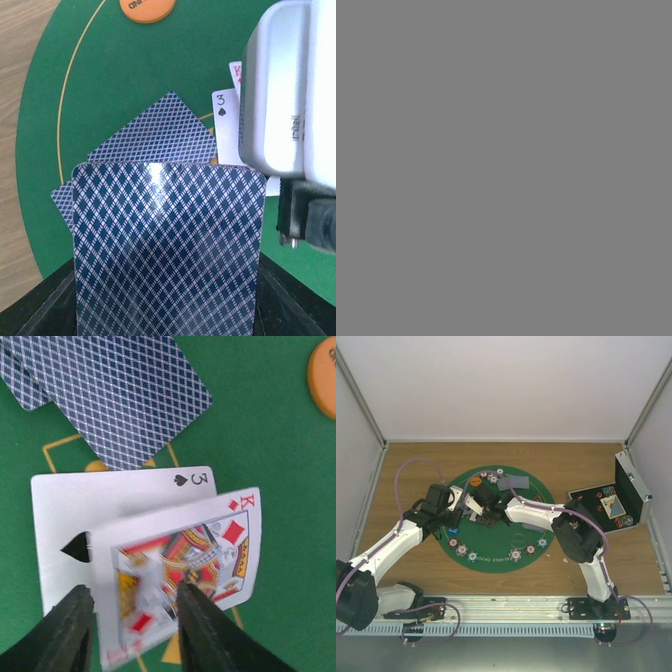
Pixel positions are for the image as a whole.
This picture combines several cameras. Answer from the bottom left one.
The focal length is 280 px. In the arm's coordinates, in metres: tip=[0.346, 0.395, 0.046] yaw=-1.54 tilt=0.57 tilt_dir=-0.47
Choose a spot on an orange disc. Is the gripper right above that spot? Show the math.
Orange disc: at (334, 367)
Where the gripper would land: (125, 589)
Error right in the picture ≈ 0.130 m
Error up in the picture ≈ 0.114 m
Picture right, in the arm's axes = (cos(yaw), sin(yaw)) = (cos(-1.54), sin(-1.54)) = (0.031, -1.000)
Picture up, in the arm's axes = (-sin(yaw), cos(yaw)) = (1.000, 0.031)
Move = error right × picture right + error up × picture up = 0.130 × (0.031, -1.000) + 0.114 × (1.000, 0.031) = (0.118, -0.126) m
Target = tip + move = (0.346, 0.395) + (0.118, -0.126) = (0.464, 0.269) m
Distance to move = √(0.118² + (-0.126)²) = 0.173 m
Lined up (within 0.02 m)? 0.173 ≥ 0.02, so no
